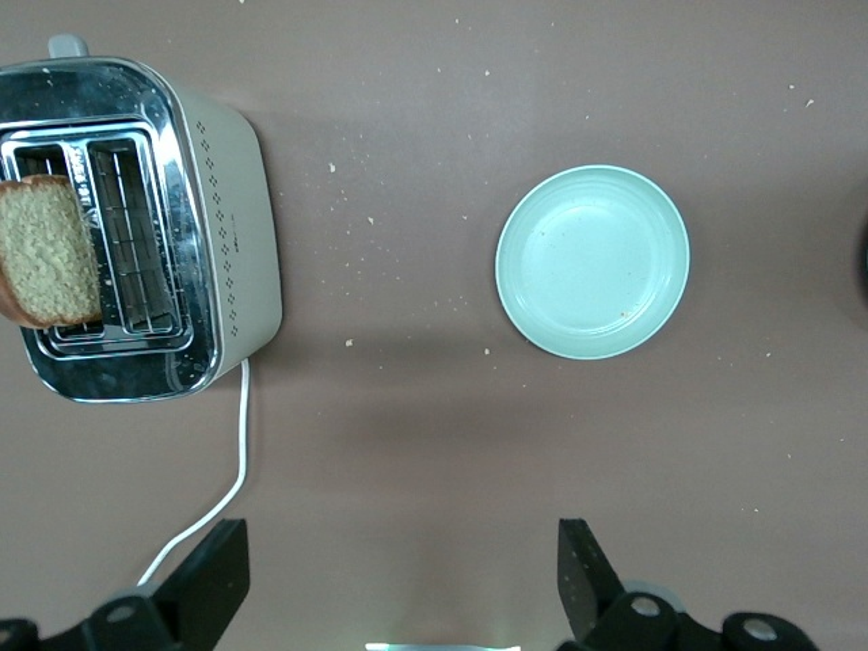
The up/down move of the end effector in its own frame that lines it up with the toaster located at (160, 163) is 16 centimetres up.
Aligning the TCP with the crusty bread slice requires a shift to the left.
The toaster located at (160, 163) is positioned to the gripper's left.
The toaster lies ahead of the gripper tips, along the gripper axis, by 22 centimetres.
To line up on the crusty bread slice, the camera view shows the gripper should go up.
